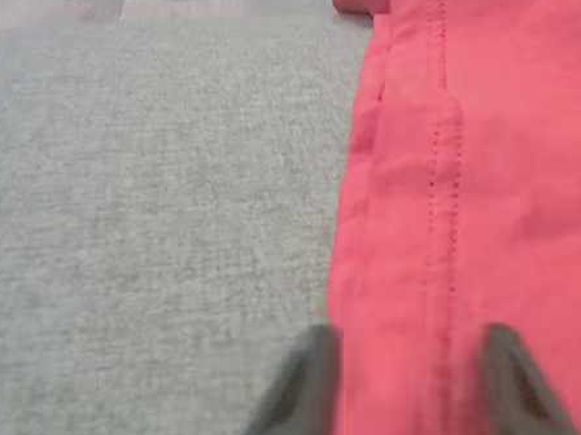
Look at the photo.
Depth estimate for the spot at (470, 328), please. [inches]
Approximately 4.2 in.
How much distance lies between the spot at (231, 189) and the spot at (215, 92), point to point? [inches]
Approximately 1.9 in.
Distance of the spot at (215, 92) from the lens? [inches]
Approximately 6.8 in.
Not the pixel distance, the real one: how far is the spot at (470, 328) from the spot at (117, 342)? [inches]
Approximately 2.3 in.
camera to the spot at (96, 264) distance pls
[inches]
Approximately 4.6 in.
Estimate depth: the spot at (429, 215). [inches]
Approximately 5.0 in.
Compare the depth of the spot at (117, 342) and the spot at (231, 189). Which is farther?
The spot at (231, 189).
Compute the norm of the vector from the spot at (429, 215) to the spot at (69, 176). [inches]
Approximately 2.9 in.
